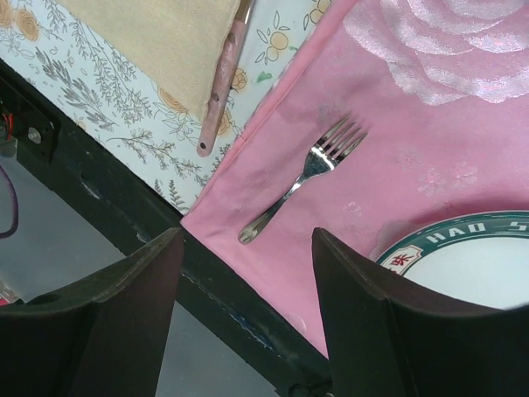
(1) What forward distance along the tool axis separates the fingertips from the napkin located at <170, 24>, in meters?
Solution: 0.18 meters
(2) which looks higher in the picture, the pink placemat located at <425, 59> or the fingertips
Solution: the pink placemat located at <425, 59>
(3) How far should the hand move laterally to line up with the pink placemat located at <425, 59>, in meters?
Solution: 0.10 meters to the right
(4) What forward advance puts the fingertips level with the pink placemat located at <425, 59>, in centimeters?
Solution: 10 centimeters
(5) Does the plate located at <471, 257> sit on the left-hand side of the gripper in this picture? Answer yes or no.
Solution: no
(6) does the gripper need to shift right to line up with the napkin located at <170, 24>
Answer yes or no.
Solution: no
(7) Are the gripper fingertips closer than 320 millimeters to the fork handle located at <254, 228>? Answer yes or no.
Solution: yes
